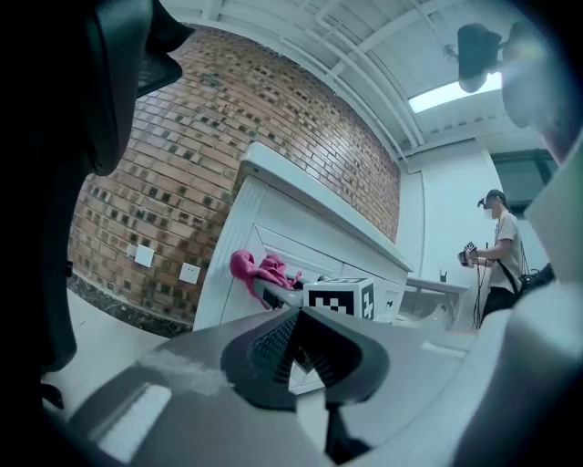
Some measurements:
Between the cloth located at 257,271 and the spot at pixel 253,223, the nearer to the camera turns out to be the cloth located at 257,271.
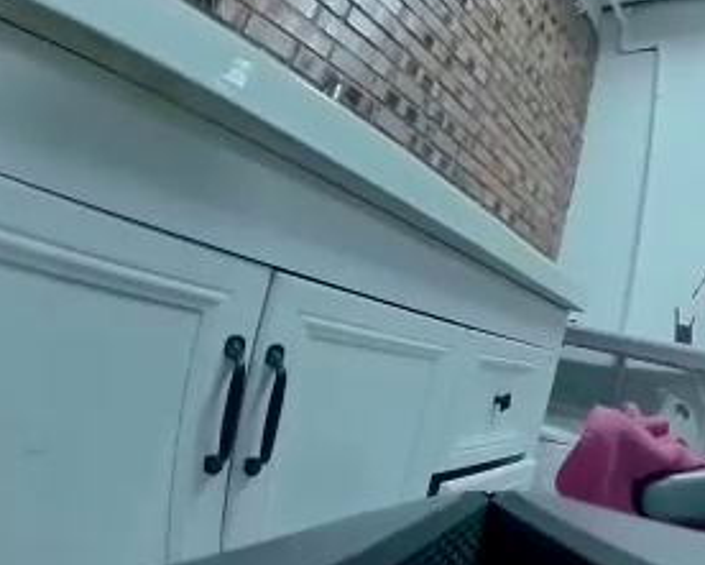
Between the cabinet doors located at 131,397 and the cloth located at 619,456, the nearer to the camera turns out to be the cloth.
